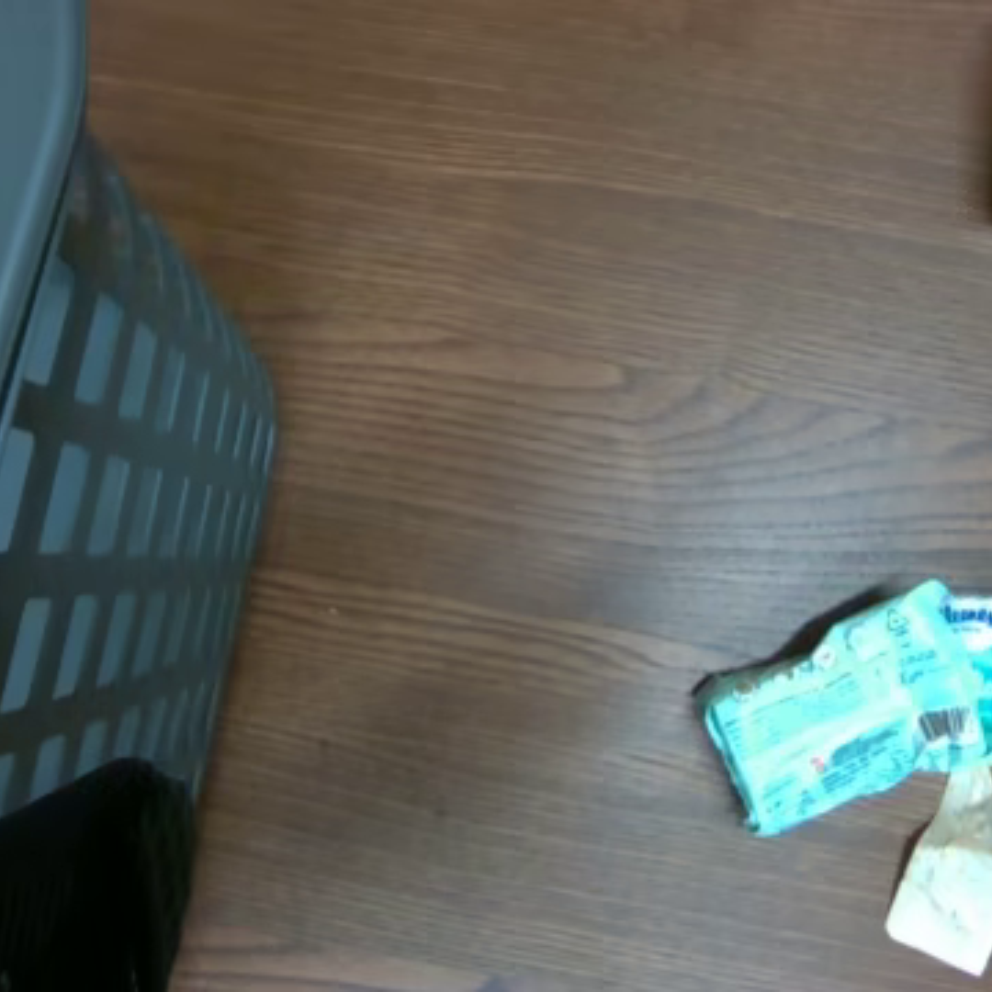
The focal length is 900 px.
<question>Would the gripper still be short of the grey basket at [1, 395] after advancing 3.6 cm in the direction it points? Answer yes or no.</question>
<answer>Yes</answer>
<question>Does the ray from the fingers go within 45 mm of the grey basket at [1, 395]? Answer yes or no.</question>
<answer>No</answer>
